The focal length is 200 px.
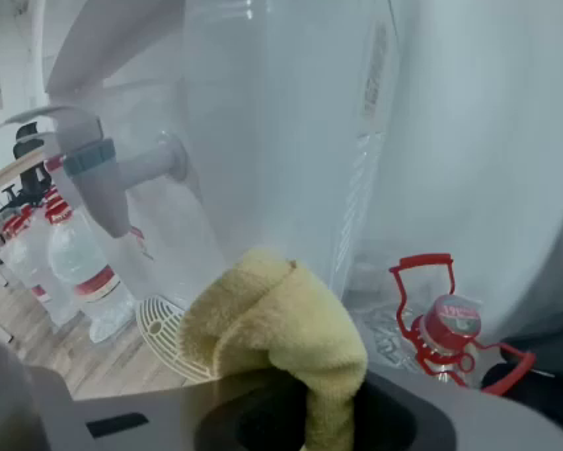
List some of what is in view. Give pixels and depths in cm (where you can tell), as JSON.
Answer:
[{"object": "round drip grille", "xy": [161, 327], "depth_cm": 22.4}, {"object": "grey tap", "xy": [115, 175]}, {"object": "red-capped bottle", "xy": [448, 324], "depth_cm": 12.9}, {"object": "cloth", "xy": [288, 340], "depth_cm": 7.0}, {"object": "water dispenser", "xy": [275, 89]}]

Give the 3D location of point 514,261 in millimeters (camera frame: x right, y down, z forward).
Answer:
(393, 40, 193)

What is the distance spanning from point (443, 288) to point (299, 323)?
369 millimetres

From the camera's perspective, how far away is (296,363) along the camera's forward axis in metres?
0.07

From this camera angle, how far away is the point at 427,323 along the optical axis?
0.507 feet

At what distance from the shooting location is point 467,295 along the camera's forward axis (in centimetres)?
25.7

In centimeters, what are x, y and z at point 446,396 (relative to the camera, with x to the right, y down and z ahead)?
(5.7, 6.1, 3.9)

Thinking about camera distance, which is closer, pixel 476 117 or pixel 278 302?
pixel 278 302

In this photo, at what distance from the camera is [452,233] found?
0.806 ft

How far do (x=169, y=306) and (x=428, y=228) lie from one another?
15.87 inches

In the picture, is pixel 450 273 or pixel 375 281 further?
pixel 375 281

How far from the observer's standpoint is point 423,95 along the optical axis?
0.672 feet

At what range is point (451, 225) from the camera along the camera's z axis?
24.4 cm

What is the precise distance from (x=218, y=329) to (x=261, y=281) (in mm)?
30

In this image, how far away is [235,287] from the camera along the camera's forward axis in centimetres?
8.2

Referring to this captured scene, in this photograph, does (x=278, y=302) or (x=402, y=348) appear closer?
(x=278, y=302)

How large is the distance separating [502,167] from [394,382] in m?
0.32

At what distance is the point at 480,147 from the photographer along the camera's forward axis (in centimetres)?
18.6
